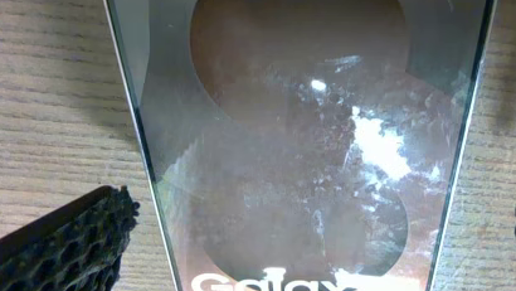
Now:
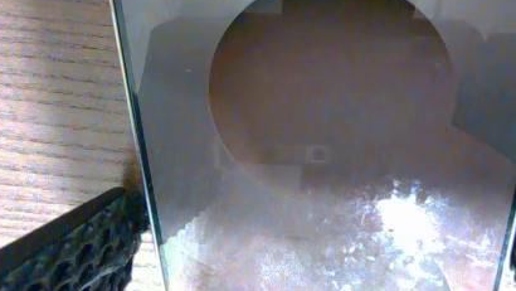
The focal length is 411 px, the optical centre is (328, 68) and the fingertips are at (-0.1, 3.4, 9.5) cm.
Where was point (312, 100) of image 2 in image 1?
[282, 51]
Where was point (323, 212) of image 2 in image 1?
[295, 149]
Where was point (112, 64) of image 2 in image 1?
[100, 21]
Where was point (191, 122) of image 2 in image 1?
[175, 72]
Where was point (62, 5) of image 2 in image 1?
out of view
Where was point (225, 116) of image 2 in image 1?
[206, 68]
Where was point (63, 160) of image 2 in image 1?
[60, 108]
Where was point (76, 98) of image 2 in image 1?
[68, 52]
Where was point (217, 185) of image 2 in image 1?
[201, 127]
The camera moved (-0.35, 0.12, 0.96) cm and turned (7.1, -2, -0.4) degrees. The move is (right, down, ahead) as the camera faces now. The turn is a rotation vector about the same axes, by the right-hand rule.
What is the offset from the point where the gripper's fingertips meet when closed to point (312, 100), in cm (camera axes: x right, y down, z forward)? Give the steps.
Same point in image 1: (282, 51)
Lens distortion: small
Corrected for the turn = (282, 51) rotated by (-7.1, 2, 0.4) degrees = (296, 102)
Disparity in x = 296 − 312 = -16 px
Pixels from centre = 296 − 328 = -32 px
Depth = (focal length × move right − pixels from centre × move ahead) ÷ disparity = (411 × (-0.35) − (-32) × 0.96) ÷ (-16) = (-143.85 − (-30.72)) ÷ (-16) = -113.13 ÷ (-16) = 7.1 cm
Right of the camera = (x − centre x) × depth ÷ focal length = (312 − 328) × 7.1 ÷ 411 = -0.3 cm
Down from the camera = (y − centre y) × depth ÷ focal length = (100 − 68) × 7.1 ÷ 411 = 0.6 cm
Offset = (right, down, depth) − fingertips = (-0.3, 0.6, 7.1) − (-0.1, 3.4, 9.5) = (-0.2, -2.8, -2.4) cm
Between the fingers? no
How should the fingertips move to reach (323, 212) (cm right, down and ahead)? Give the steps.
Same point in image 1: (295, 149)
Lens distortion: small
Corrected for the turn = (295, 149) rotated by (-7.1, 2, 0.4) degrees = (308, 203)
Disparity in x = 308 − 323 = -15 px
Pixels from centre = 308 − 328 = -20 px
Depth = (focal length × move right − pixels from centre × move ahead) ÷ disparity = (411 × (-0.35) − (-20) × 0.96) ÷ (-15) = (-143.85 − (-19.2)) ÷ (-15) = -124.65 ÷ (-15) = 8.3 cm
Right of the camera = (x − centre x) × depth ÷ focal length = (323 − 328) × 8.3 ÷ 411 = -0.1 cm
Down from the camera = (y − centre y) × depth ÷ focal length = (212 − 68) × 8.3 ÷ 411 = 2.9 cm
Offset = (right, down, depth) − fingertips = (-0.1, 2.9, 8.3) − (-0.1, 3.4, 9.5) = (0.0, -0.5, -1.2) cm
Between the fingers? yes
